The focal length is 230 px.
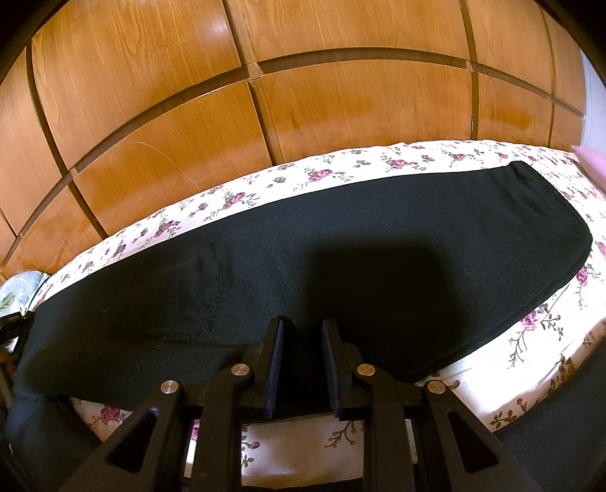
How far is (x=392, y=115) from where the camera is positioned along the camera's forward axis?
0.944 feet

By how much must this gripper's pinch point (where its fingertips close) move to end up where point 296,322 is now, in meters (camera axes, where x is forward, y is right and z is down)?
(-0.005, -0.003, -0.004)

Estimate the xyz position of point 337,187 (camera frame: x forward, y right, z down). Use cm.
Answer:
(19.5, 3.2, -6.6)

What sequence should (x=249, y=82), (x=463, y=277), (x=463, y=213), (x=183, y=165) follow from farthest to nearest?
(x=183, y=165) → (x=249, y=82) → (x=463, y=213) → (x=463, y=277)

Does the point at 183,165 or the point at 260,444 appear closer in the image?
the point at 260,444

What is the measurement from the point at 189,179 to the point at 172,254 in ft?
0.623

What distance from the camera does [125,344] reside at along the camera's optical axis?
136 mm

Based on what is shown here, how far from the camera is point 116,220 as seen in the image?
13.35 inches

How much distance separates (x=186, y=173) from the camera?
31.4 cm

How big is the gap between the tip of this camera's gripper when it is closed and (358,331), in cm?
3.3

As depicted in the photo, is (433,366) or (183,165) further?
(183,165)

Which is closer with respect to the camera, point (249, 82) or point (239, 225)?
point (239, 225)

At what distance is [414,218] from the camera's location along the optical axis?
152mm

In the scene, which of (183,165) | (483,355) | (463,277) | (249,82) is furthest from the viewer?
(183,165)

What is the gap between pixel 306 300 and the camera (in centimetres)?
13.2

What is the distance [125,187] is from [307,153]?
0.315m

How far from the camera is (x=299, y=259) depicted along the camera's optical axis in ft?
0.500

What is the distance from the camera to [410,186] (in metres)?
0.176

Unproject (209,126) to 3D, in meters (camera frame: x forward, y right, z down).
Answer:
(0.273, -0.131, -0.196)

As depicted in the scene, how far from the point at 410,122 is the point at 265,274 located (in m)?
0.343

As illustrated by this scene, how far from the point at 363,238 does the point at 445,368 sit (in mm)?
97

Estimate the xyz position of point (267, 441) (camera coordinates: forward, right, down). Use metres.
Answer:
(0.087, -0.016, 0.085)

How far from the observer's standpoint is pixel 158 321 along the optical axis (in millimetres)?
144

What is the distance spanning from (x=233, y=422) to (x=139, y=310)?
153mm

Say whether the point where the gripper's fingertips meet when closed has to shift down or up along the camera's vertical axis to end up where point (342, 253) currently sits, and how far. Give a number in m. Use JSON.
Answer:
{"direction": "up", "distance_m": 0.043}

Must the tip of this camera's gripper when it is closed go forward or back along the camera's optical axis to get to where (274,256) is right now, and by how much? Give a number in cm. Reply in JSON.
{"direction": "forward", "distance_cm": 2.9}

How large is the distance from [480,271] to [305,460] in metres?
0.142
